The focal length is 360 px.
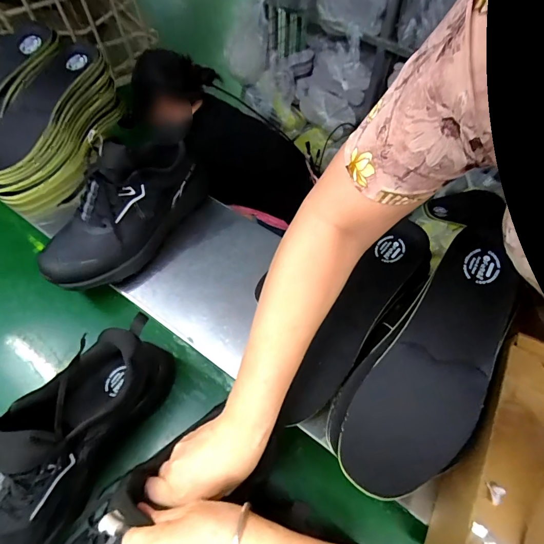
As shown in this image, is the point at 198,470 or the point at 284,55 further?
the point at 284,55

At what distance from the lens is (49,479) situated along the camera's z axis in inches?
14.69

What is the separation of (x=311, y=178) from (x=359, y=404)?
97.0 centimetres

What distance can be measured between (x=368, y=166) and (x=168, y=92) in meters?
0.851

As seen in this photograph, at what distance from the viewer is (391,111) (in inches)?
9.83

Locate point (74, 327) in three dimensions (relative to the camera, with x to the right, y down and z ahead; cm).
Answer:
(-31.9, 8.9, 58.7)

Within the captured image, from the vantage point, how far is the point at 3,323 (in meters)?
0.583

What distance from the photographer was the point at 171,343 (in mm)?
553

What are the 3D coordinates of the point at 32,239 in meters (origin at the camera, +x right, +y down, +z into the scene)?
(-0.429, -0.058, 0.652)

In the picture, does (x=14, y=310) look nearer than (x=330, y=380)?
No

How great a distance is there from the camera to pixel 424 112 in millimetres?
233

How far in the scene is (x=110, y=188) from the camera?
0.522 m

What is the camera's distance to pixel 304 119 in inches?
58.79

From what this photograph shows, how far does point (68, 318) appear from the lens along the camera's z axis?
1.943 ft

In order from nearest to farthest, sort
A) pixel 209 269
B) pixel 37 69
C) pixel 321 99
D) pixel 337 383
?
pixel 337 383
pixel 209 269
pixel 37 69
pixel 321 99

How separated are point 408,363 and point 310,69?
1650 millimetres

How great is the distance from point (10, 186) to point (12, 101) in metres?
0.158

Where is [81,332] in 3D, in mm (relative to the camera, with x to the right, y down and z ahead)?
(-306, 97, 583)

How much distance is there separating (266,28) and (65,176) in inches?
40.04

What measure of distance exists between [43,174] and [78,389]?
0.428m

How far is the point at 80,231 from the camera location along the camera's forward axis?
0.533m

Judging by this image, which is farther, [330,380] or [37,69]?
[37,69]

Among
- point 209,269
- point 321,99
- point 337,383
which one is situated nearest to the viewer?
point 337,383
